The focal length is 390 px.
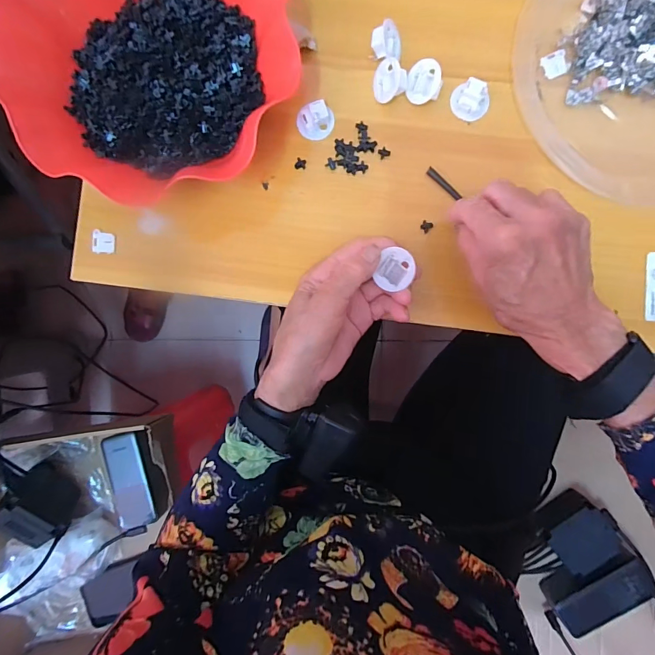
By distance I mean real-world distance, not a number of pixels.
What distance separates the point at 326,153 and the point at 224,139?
0.287 ft

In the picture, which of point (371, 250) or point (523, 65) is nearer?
point (371, 250)

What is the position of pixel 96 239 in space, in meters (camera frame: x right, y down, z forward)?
(-0.203, -0.077, 0.341)

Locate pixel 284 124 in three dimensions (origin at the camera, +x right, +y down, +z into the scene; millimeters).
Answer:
(-38, -180, 342)

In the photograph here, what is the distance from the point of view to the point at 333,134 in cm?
34.0

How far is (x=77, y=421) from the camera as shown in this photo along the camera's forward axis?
2.393 ft

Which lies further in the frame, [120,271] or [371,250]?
[120,271]

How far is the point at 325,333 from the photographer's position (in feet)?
0.910

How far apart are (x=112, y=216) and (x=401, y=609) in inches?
15.19

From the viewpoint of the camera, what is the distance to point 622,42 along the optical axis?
316 mm

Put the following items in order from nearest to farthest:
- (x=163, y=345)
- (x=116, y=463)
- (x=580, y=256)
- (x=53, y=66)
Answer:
(x=580, y=256) → (x=53, y=66) → (x=116, y=463) → (x=163, y=345)

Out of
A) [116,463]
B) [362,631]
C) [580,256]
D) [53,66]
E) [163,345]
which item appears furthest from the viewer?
[163,345]

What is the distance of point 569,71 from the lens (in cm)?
32.7

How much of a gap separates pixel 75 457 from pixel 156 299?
33.6 centimetres

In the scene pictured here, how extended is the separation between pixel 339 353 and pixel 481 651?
21.9cm

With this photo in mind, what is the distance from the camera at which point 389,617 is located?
26.0 centimetres

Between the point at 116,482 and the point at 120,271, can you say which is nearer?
the point at 120,271

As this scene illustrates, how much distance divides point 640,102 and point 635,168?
0.181ft

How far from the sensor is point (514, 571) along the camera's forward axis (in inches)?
15.53

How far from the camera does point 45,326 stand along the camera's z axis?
2.307ft

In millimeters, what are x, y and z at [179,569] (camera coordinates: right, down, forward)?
(-112, 182, 292)

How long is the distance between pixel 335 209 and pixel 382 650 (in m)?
0.321

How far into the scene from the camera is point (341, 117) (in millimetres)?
340
